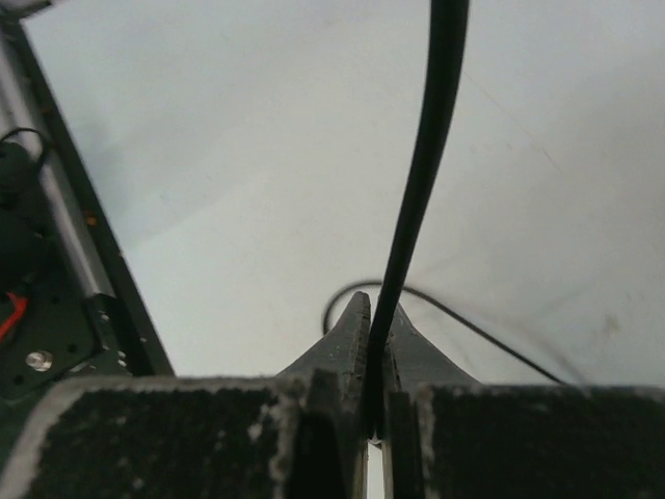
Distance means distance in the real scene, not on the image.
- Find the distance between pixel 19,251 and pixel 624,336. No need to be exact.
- 412 mm
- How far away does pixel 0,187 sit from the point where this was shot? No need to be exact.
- 375 mm
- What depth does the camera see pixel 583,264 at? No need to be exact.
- 291 mm
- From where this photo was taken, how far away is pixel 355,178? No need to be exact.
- 339 mm
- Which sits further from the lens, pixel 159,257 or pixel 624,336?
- Pixel 159,257
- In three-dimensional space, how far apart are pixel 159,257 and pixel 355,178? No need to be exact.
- 158 mm
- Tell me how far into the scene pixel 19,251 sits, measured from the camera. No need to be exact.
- 327 mm
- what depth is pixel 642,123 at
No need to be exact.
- 314 mm
